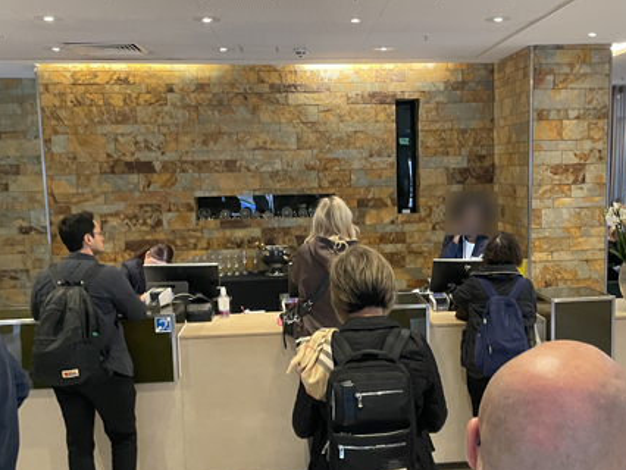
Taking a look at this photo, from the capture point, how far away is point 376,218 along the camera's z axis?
8809 mm

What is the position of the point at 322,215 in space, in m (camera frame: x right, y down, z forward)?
(0.06, -0.11, 4.07)

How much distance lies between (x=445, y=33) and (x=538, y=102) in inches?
57.7

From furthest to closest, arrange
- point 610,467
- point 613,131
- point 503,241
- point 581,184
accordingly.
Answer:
point 613,131 → point 581,184 → point 503,241 → point 610,467

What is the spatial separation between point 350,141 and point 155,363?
5119mm

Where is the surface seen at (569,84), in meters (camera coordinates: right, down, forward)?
(2.60, -1.53, 7.25)

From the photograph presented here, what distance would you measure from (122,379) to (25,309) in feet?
2.63

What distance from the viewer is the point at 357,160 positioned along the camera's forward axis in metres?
8.74

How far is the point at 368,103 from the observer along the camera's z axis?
8.66 meters

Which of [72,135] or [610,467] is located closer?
[610,467]

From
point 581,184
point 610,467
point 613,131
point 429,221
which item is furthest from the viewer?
point 613,131

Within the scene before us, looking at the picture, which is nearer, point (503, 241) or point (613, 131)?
point (503, 241)

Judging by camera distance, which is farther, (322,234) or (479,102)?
(479,102)

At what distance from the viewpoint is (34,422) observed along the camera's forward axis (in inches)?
165

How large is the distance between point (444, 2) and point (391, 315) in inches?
96.3

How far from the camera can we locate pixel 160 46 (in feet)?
23.1

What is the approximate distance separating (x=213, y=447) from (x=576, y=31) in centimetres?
476

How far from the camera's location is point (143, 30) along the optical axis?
6.20 metres

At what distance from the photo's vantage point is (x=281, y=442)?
4289 millimetres

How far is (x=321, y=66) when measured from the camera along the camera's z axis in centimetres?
862

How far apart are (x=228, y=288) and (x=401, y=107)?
3.03m

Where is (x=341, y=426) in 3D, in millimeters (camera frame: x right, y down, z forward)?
(86, 579, 2156)

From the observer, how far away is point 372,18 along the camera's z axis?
5758 mm
